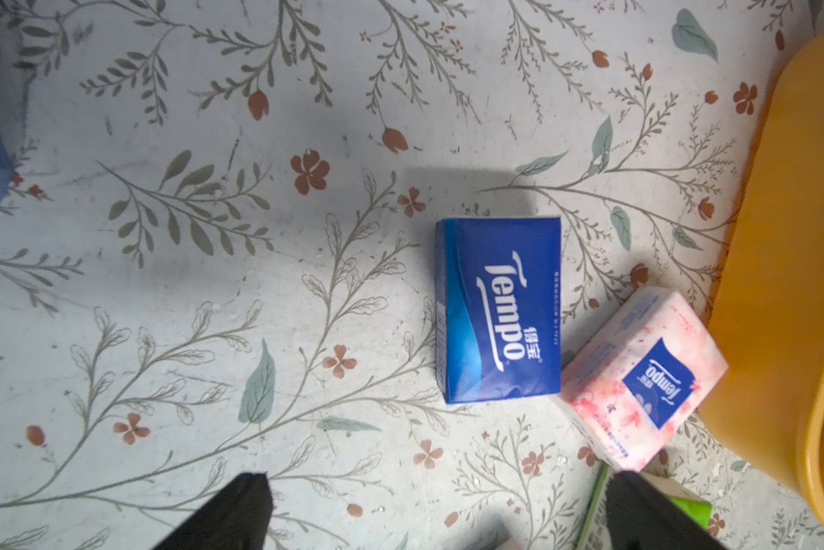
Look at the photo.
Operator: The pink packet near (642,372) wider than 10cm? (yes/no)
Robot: no
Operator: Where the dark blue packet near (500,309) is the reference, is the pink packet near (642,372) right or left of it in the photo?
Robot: right
